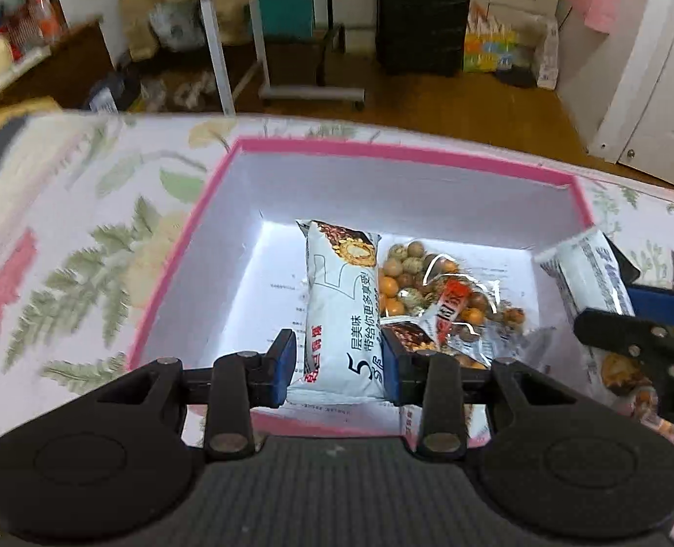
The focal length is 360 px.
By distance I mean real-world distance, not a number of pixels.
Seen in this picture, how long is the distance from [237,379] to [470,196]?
0.26 meters

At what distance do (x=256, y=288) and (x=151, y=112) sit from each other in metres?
1.26

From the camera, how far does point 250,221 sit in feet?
1.12

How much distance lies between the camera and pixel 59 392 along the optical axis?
0.27 metres

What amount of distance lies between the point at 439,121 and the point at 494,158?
1.04 m

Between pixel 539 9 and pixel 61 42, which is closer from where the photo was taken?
pixel 61 42

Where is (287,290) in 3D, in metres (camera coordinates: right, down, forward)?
(-0.044, 0.015, 0.329)

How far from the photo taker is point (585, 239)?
0.510 feet

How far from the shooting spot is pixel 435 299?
0.934 ft

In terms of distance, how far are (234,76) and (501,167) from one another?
1164 millimetres

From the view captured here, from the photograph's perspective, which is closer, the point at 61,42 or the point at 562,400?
the point at 562,400

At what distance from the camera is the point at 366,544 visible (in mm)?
40

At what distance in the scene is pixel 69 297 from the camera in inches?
12.81

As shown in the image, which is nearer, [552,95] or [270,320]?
[270,320]

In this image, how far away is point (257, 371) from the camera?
4.26 inches

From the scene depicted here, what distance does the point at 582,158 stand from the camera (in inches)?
43.02

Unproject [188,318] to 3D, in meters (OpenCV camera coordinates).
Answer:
(-0.106, 0.033, 0.246)
